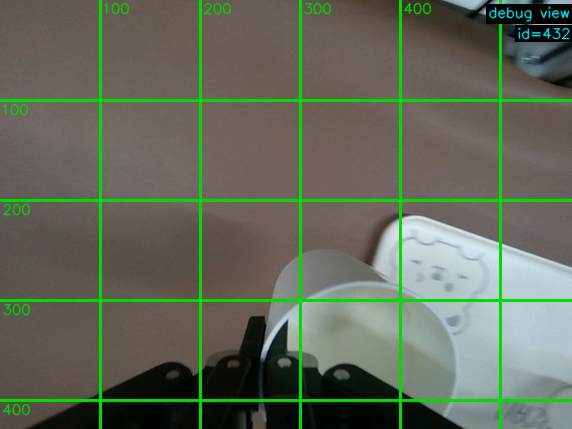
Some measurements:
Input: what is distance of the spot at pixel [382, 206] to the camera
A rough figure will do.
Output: 13 inches.
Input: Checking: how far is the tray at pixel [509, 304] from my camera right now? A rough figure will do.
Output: 14 inches.
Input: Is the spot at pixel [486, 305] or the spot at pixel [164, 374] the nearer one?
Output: The spot at pixel [164, 374].
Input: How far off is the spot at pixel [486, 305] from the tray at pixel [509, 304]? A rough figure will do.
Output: 1 inch.
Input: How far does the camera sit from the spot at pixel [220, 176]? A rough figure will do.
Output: 13 inches.
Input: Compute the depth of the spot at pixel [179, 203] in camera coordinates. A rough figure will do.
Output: 13 inches.
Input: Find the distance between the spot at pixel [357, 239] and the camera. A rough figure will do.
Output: 13 inches.
